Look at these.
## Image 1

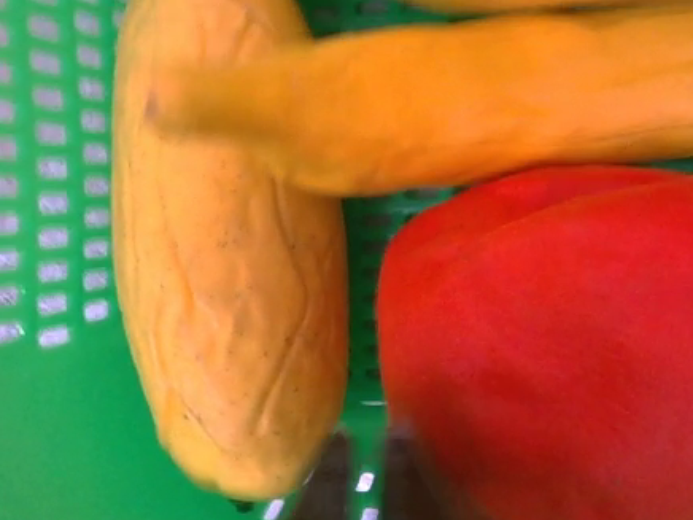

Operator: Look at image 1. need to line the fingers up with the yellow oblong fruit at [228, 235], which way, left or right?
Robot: left
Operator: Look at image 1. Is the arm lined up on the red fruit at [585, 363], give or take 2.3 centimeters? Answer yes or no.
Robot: no
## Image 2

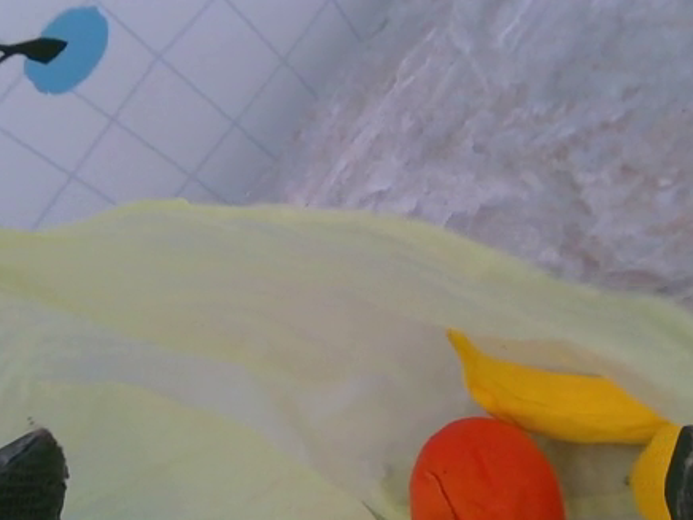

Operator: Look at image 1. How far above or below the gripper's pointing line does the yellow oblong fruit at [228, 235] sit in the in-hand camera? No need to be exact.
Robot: 2 centimeters up
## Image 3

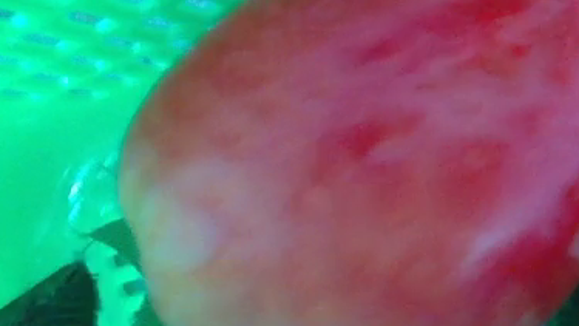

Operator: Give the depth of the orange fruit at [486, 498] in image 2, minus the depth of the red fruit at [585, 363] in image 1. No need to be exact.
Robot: 18 centimeters
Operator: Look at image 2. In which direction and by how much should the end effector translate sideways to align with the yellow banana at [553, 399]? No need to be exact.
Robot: 10 centimeters to the right
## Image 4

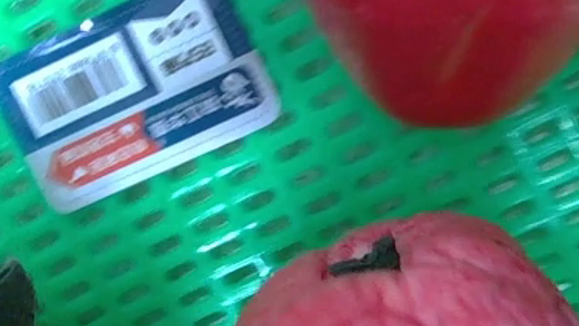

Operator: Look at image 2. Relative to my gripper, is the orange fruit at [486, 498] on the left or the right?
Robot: right
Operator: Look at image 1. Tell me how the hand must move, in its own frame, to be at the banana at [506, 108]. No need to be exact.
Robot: 2 centimeters to the right, 4 centimeters up and 4 centimeters forward
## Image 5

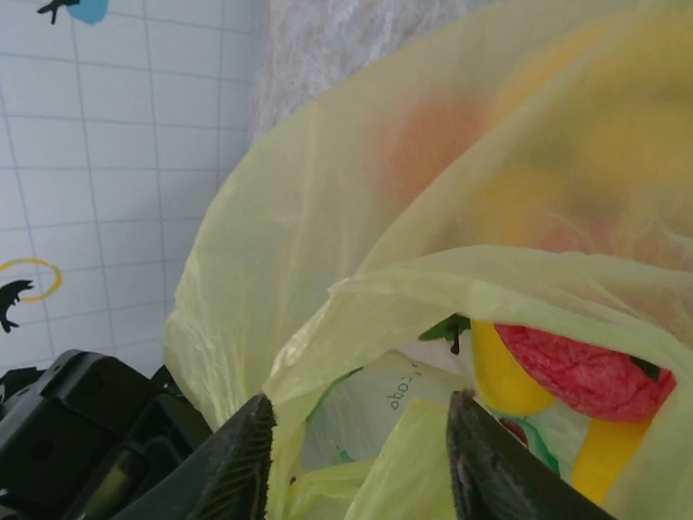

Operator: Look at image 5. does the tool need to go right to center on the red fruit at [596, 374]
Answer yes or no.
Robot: yes
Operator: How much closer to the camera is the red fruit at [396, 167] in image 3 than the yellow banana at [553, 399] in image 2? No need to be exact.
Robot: 24 centimeters
